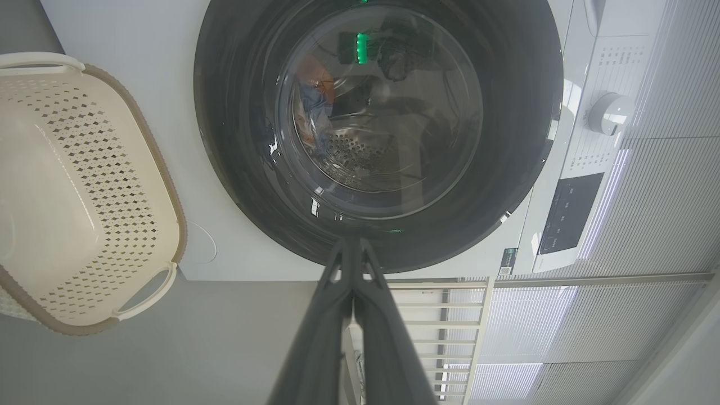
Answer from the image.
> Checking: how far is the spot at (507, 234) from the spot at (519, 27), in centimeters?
Estimated: 30.6 cm.
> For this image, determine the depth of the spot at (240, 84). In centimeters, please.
About 34.3 cm.
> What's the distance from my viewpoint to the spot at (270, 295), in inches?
Close to 38.9 in.
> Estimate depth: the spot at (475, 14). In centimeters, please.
Close to 30.0 cm.
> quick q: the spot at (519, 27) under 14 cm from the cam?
no
